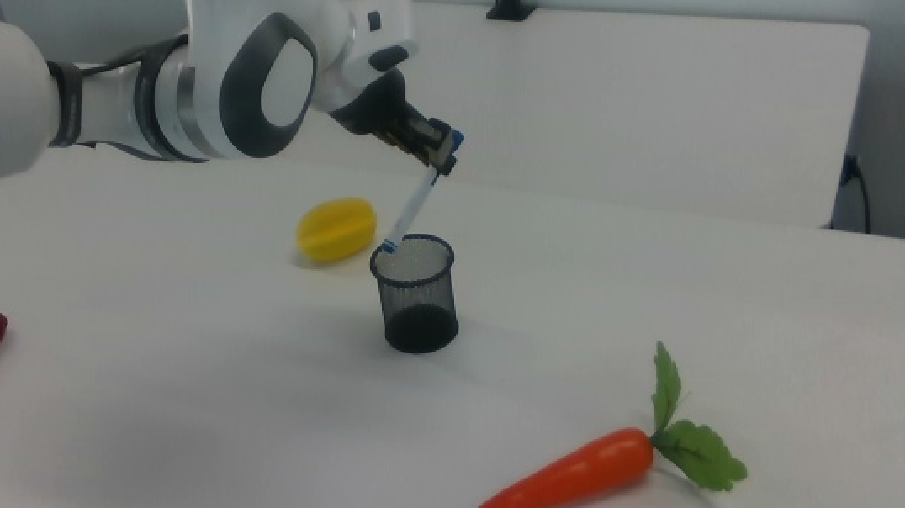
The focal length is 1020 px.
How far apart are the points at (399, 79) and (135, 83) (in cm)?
24.1
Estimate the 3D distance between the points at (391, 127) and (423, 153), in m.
0.050
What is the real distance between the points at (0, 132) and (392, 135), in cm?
43.0
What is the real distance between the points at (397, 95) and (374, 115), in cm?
2.9
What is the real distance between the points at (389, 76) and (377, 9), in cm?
6.6
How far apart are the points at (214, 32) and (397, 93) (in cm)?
21.0
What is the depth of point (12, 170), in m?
0.640
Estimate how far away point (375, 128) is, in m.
0.932
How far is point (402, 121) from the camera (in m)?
0.938
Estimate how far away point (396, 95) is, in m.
0.924
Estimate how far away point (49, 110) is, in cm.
64.1
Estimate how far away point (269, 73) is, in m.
0.774
